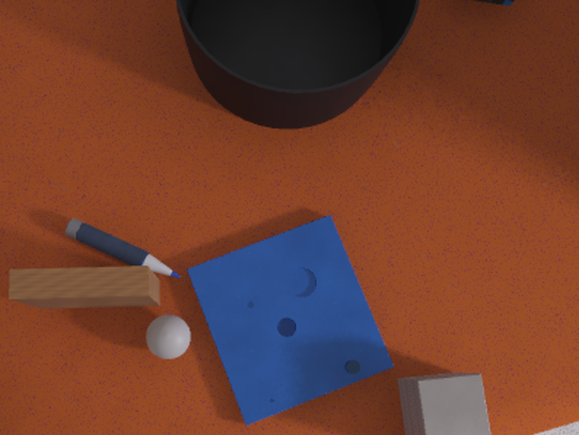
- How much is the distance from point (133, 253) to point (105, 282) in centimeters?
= 8
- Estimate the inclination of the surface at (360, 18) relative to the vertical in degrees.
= 90
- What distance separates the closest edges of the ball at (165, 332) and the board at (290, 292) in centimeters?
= 2
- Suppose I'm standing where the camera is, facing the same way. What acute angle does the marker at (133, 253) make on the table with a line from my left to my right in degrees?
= 24
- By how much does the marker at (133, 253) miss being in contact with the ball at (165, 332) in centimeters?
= 4
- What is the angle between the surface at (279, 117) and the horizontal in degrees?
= 85
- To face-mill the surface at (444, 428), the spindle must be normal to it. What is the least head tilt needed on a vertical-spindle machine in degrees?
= 0
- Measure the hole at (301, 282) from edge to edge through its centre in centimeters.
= 3
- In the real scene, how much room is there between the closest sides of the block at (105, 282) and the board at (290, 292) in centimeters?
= 3
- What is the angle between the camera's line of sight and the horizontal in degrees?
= 76
